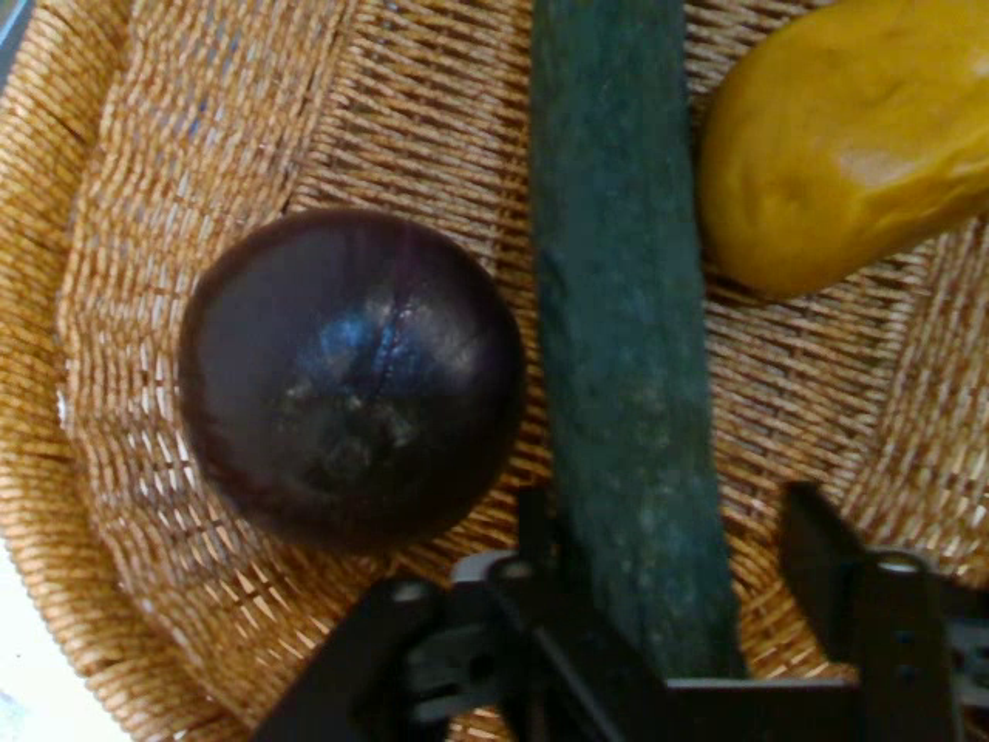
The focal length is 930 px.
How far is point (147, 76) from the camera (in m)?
0.241
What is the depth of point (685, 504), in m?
0.188
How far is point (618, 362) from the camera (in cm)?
19.5
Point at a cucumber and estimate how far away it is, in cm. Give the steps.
Pixel: (612, 178)
Opposite edges: (543, 347), (703, 332)
Size in pixels = √((703 - 543)² + (347 - 332)²) = 161 px
True size ≈ 3.5 cm
Distance = focal length × true size / size in pixels = 930 × 3.5 / 161 = 20.2 cm
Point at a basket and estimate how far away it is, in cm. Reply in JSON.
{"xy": [166, 127], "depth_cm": 24.8}
